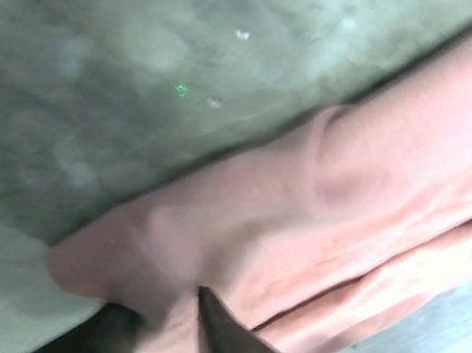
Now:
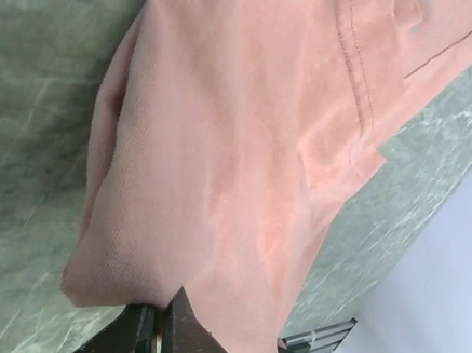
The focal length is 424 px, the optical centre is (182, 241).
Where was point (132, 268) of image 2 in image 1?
moved
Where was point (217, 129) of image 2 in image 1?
out of view
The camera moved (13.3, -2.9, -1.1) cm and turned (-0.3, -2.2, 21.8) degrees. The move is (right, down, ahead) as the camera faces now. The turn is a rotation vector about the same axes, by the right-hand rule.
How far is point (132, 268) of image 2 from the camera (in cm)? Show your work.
In image 1: it moved, so can't triangulate
Depth ≈ 13.7 cm
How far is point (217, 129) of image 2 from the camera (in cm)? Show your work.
In image 1: out of view, so can't triangulate
Depth ≈ 18.5 cm
